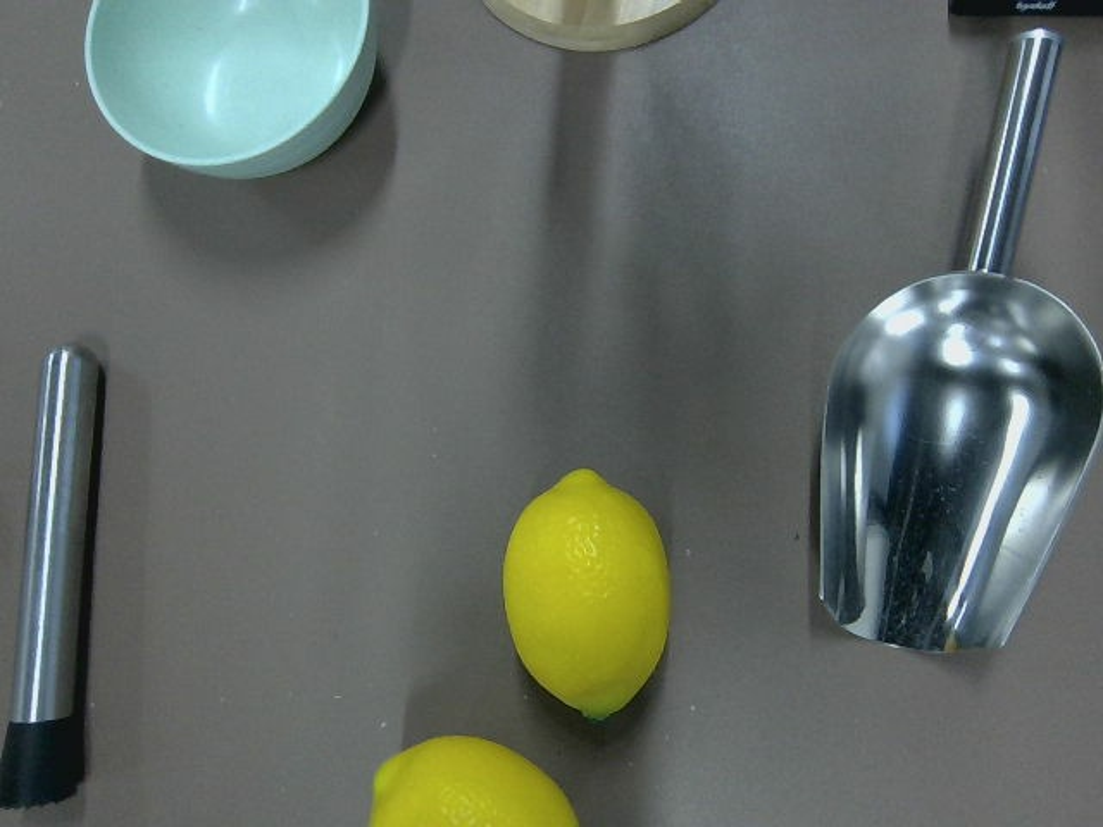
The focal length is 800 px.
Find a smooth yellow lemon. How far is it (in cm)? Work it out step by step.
Position in the image: (583, 572)
Opposite edges: (532, 674), (643, 508)
Size in the image = √((643 − 532)² + (674 − 508)²) = 200 px
Real size ≈ 7.4 cm
Distance = focal length × real size ÷ size in the image = 800 × 7.4 ÷ 200 = 29.6 cm
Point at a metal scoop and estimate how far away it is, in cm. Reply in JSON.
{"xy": [967, 388], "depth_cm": 30.6}
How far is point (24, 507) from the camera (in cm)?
39.2
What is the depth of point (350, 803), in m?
0.347
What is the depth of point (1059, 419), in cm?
29.6
